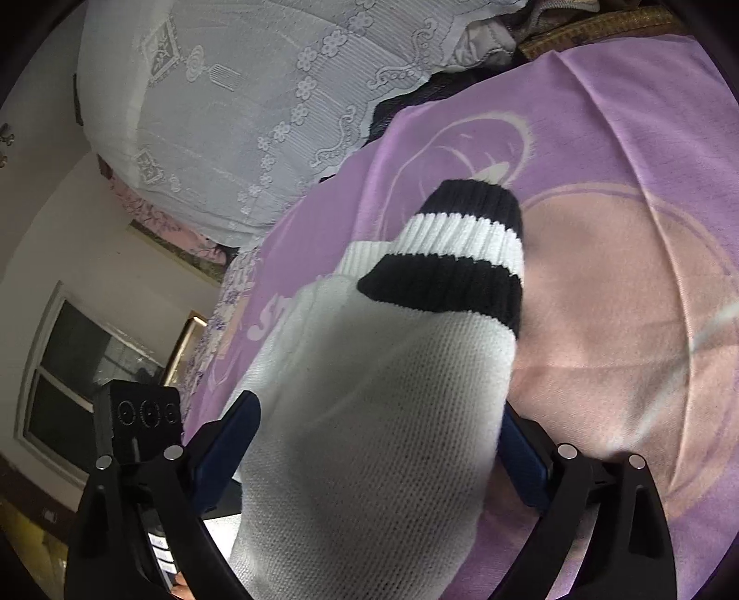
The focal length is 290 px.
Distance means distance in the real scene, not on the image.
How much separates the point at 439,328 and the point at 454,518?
0.205 ft

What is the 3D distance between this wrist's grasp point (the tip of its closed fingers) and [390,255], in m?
0.07

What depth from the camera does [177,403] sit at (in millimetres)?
205

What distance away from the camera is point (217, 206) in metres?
0.76

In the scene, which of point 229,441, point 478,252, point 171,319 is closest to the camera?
point 229,441

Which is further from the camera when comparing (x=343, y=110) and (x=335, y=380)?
(x=343, y=110)

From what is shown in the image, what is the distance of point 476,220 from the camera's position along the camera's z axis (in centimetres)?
11.0

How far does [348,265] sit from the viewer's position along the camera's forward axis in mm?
177

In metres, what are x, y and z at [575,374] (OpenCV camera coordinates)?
(0.070, 0.021, 0.079)

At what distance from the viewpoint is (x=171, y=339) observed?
4.711 feet

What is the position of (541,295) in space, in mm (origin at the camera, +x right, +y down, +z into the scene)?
(70, -8, 103)

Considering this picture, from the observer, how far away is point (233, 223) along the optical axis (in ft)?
2.75

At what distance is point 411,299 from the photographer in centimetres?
11.1

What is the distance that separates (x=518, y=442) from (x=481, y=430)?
0.54 inches

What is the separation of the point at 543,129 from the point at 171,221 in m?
1.68

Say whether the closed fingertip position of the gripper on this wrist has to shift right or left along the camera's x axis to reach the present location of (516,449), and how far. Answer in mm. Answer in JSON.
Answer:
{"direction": "right", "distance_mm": 46}

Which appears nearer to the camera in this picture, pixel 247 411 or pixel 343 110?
pixel 247 411

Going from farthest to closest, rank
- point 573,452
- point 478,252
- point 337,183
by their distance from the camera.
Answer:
point 337,183
point 478,252
point 573,452

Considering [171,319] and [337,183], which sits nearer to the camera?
[337,183]

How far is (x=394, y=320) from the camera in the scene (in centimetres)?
11.1

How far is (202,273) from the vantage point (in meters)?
1.56

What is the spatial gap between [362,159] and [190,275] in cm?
158.9

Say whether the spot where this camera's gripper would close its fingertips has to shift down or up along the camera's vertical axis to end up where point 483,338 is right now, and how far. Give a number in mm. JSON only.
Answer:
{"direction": "up", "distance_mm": 29}

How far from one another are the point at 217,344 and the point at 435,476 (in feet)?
2.48

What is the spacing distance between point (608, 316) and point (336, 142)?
0.55m

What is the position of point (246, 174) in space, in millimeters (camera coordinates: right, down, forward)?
(-322, -360, 614)

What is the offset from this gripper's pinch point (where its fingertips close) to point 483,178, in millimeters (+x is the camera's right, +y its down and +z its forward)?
(71, -125, 30)
